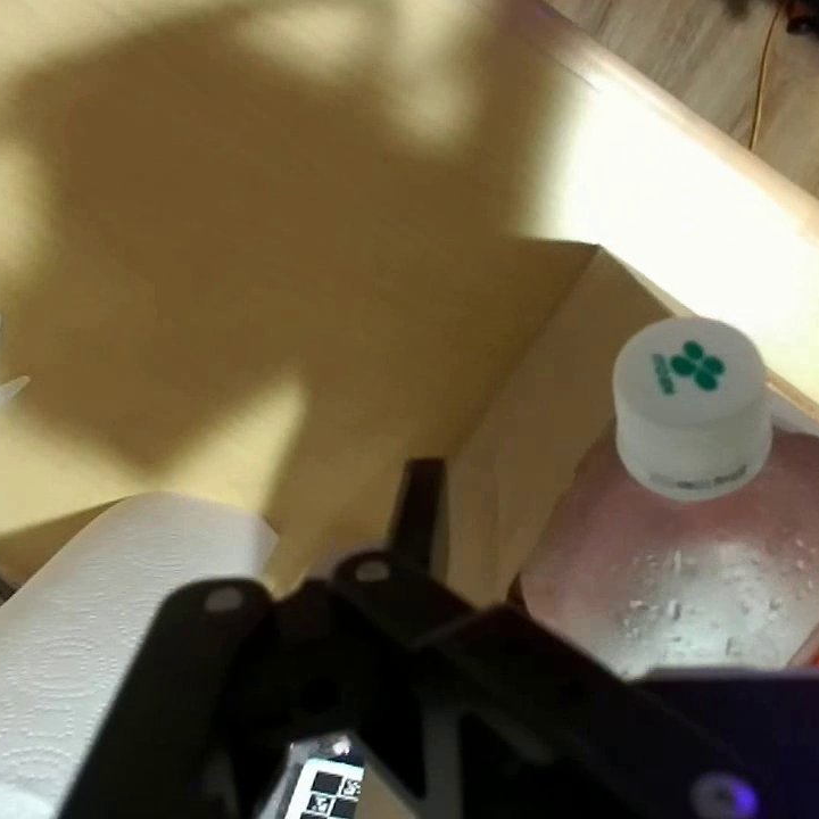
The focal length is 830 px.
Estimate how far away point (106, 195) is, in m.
0.523
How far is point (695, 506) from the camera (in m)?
0.173
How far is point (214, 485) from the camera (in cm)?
57.7
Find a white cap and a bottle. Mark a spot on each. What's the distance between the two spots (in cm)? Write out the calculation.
White cap: at (692, 396), depth ≈ 16.3 cm
Bottle: at (706, 561), depth ≈ 17.2 cm
Gap across the image ≈ 3.4 cm
Depth gap = 17.2 - 16.3 = 0.9 cm
Distance = √(gap across the image² + depth gap²) = √(3.4² + 0.9²) = 3.5 cm
